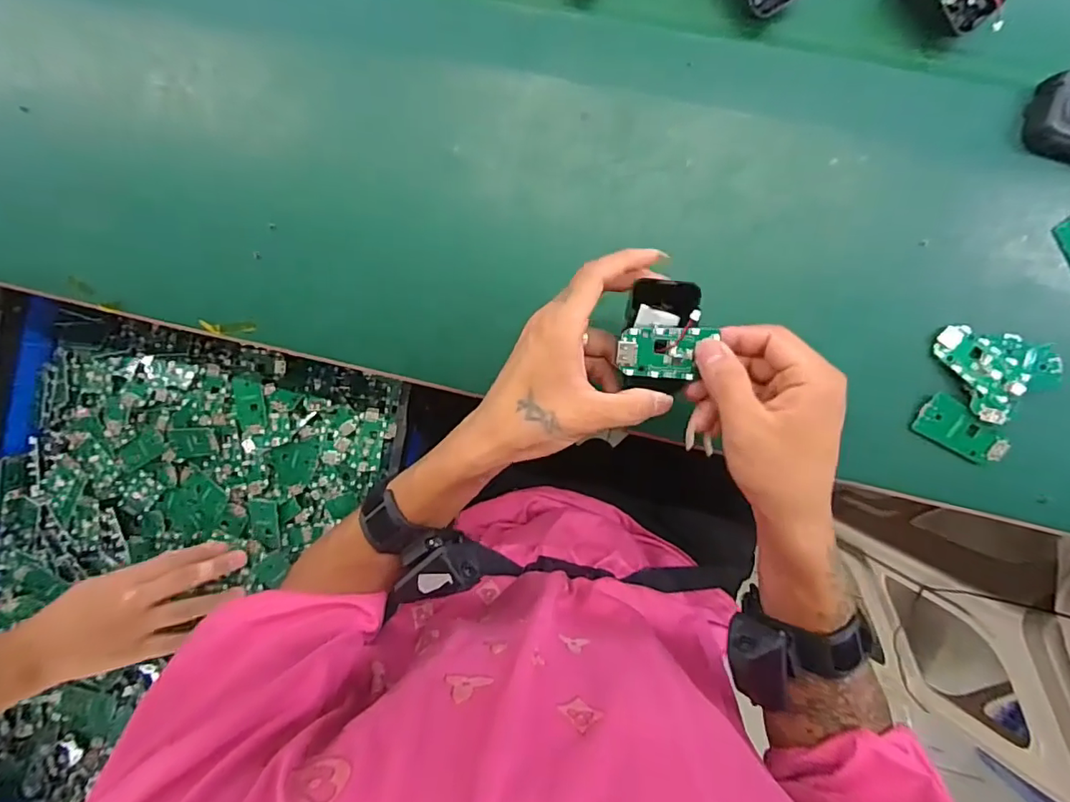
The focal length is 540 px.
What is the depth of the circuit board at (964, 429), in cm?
39.1
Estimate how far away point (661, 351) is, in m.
0.323
